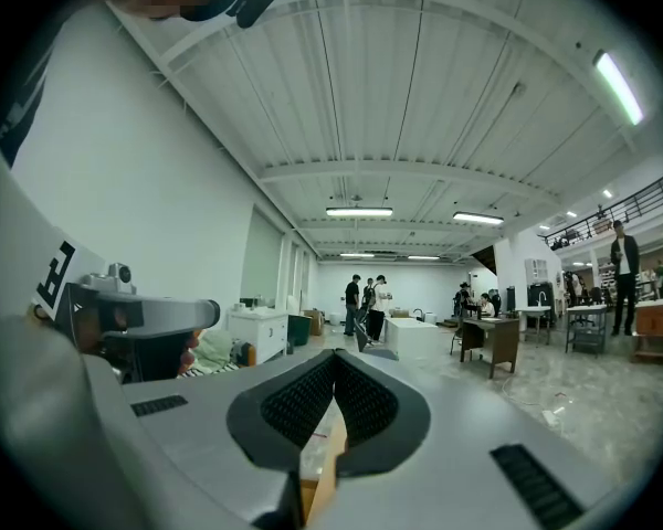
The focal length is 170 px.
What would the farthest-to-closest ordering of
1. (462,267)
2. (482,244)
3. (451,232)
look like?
(462,267), (482,244), (451,232)

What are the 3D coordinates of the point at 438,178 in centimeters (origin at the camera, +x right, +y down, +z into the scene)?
(145.7, -120.0, 191.0)

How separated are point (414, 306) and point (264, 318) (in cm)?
434.1

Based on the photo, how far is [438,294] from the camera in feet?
15.047

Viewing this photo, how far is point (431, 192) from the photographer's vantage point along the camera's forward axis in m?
2.513

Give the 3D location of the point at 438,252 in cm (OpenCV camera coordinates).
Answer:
(322.3, -39.4, 452.6)

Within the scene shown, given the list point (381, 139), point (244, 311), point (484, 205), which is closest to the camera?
point (381, 139)

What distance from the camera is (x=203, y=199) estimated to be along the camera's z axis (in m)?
1.539

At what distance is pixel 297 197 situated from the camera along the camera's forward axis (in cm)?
300.2

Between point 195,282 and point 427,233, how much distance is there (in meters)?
4.938

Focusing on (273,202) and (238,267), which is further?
(273,202)

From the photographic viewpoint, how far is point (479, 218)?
8.068ft

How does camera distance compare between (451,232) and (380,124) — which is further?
(451,232)

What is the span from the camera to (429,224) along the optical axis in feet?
11.812

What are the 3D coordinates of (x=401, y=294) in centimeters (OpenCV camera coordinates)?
(212.1, 88.6, 477.3)

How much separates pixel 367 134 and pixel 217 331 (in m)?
2.652

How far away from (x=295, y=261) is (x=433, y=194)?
363.6 centimetres

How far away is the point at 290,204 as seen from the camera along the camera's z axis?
328.4cm

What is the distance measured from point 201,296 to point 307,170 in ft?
6.702

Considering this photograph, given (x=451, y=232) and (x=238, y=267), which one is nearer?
(x=238, y=267)

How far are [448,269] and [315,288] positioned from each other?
4.238m

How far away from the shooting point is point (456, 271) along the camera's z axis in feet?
14.933

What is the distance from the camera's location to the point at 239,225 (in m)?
2.187
